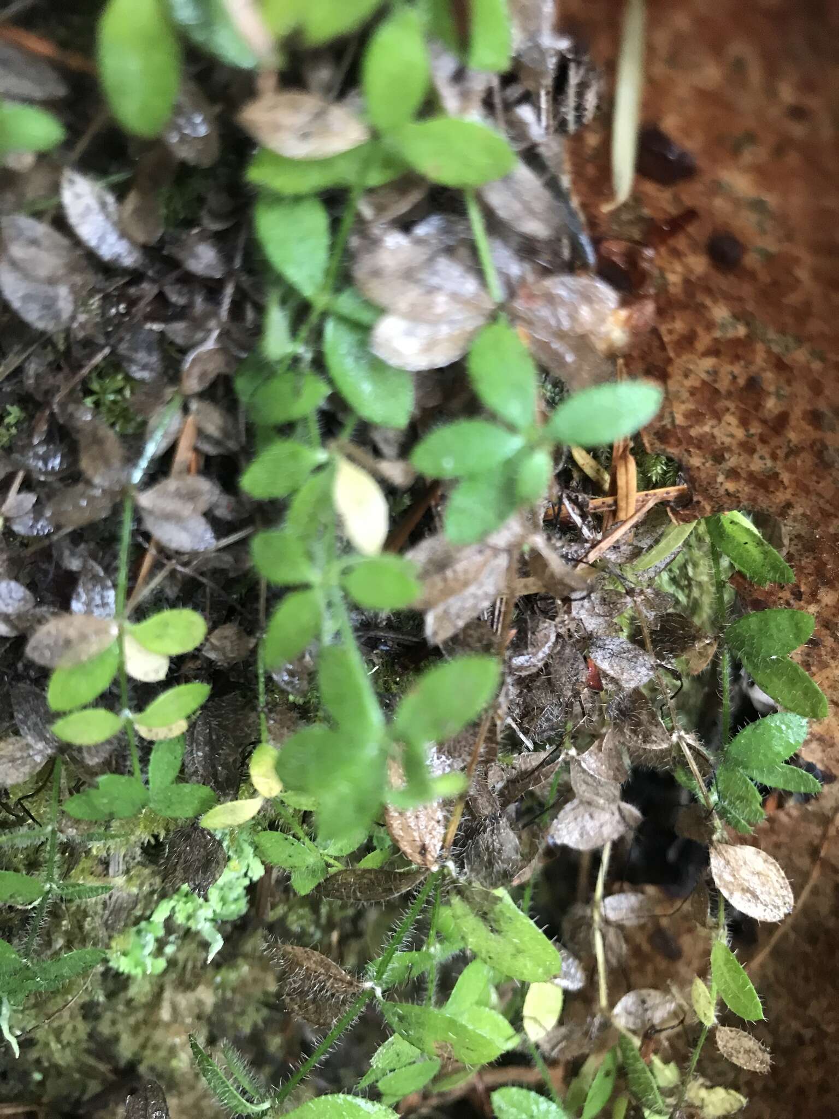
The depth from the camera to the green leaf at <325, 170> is 0.056 metres.
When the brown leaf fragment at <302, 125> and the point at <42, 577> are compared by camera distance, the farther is the point at <42, 577>.
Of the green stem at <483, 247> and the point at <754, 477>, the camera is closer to the green stem at <483, 247>.
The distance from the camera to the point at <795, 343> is 0.070 metres.
